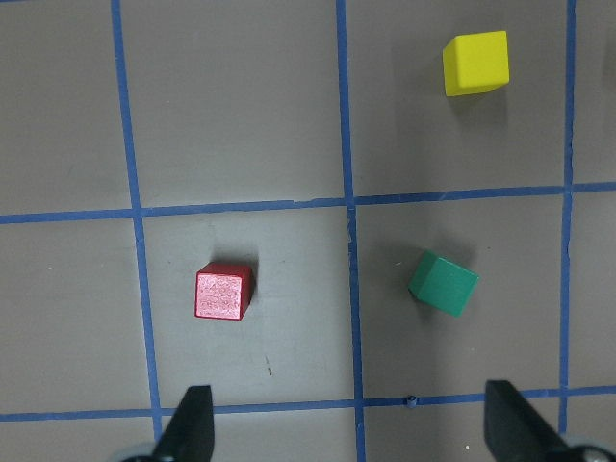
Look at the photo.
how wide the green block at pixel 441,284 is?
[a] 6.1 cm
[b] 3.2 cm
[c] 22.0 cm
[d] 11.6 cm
a
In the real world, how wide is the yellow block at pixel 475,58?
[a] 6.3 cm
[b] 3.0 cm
a
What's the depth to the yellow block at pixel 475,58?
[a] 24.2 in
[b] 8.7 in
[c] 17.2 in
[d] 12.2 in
c
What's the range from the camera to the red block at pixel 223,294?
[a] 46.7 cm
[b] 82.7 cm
a
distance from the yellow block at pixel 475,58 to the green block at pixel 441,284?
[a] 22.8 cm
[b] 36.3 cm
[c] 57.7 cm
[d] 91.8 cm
a
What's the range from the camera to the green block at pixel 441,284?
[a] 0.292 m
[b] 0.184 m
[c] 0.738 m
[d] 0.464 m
d
